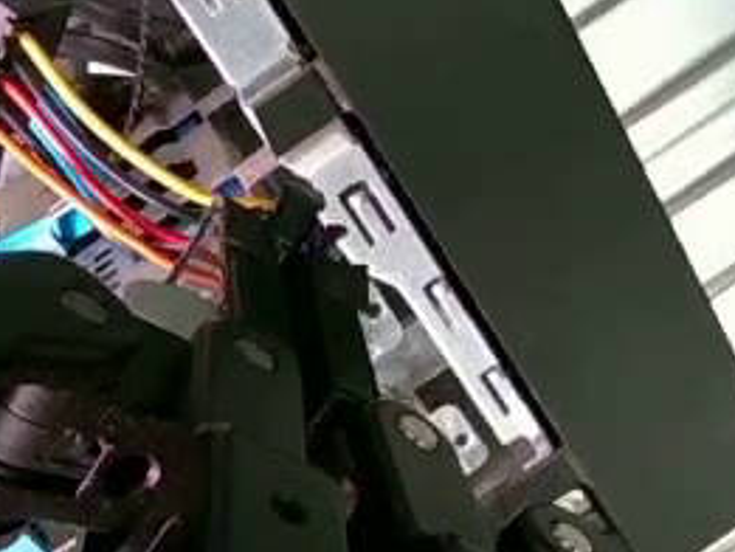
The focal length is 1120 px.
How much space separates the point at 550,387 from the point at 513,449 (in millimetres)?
22

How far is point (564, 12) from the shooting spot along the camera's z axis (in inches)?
7.17

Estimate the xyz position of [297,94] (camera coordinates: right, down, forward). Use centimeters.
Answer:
(-1.2, -2.9, 18.0)

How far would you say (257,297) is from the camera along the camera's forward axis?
0.457 feet

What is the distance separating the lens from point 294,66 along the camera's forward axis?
0.178 m

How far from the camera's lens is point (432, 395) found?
0.224 metres

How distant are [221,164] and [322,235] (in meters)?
0.106

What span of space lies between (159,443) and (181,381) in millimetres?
11

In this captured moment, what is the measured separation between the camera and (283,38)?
6.91 inches

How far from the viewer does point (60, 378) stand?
10.3 cm

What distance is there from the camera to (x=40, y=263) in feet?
0.366

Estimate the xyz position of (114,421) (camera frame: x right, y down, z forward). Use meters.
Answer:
(-0.025, 0.014, 0.106)

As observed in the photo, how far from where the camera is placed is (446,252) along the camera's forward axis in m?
0.193

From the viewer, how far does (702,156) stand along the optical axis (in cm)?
40.8

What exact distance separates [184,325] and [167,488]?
0.027 metres

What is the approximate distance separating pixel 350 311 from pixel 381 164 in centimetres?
4.8

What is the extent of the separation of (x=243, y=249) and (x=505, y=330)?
67 millimetres

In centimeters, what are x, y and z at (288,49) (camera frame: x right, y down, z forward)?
(-1.3, -3.5, 17.6)
